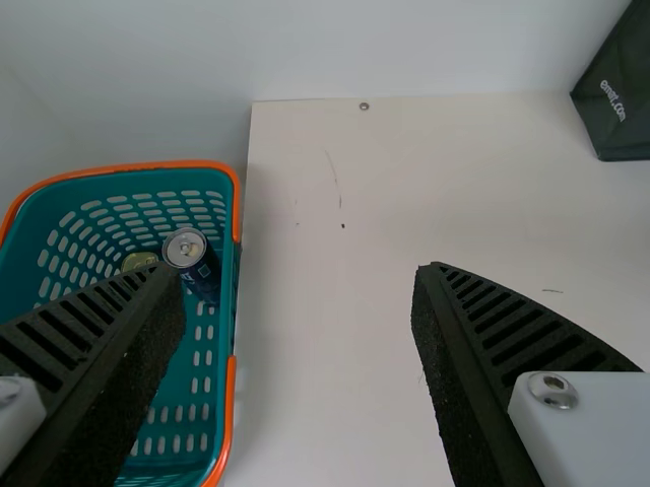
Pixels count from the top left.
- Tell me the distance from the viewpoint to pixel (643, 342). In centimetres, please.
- It's roughly 42.9 centimeters from the lens.
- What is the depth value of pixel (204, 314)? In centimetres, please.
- Somewhere near 60.2 centimeters.
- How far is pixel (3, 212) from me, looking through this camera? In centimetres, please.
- Its depth is about 53.9 centimeters.
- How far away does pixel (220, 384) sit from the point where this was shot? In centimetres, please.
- I'd estimate 35.9 centimeters.
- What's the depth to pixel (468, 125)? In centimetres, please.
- Roughly 57.4 centimeters.
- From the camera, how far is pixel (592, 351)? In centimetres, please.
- About 7.8 centimeters from the camera.
